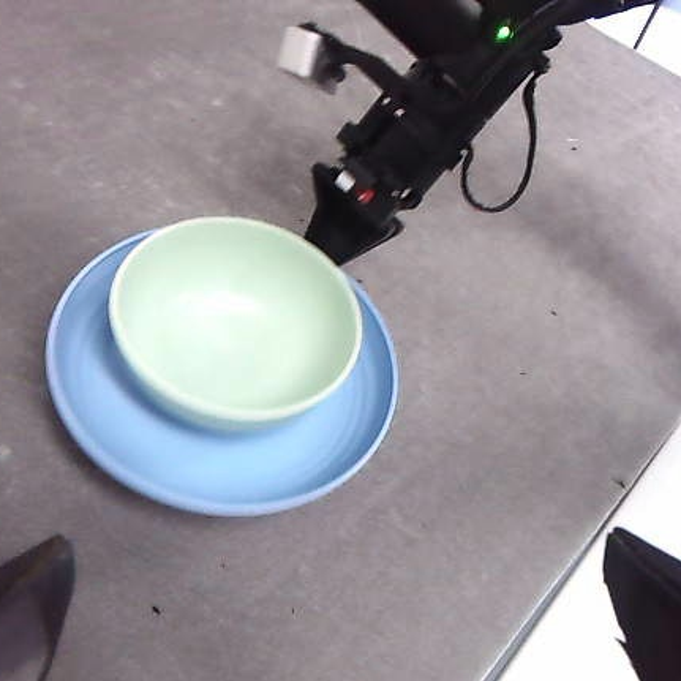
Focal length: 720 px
(1) How much distance separates the camera from the plate at <220, 460>?
Solution: That's 42 cm.
(2) What's the lateral misalignment of the plate at <220, 460> relative to the jaws?
Solution: Approximately 7 cm to the left.
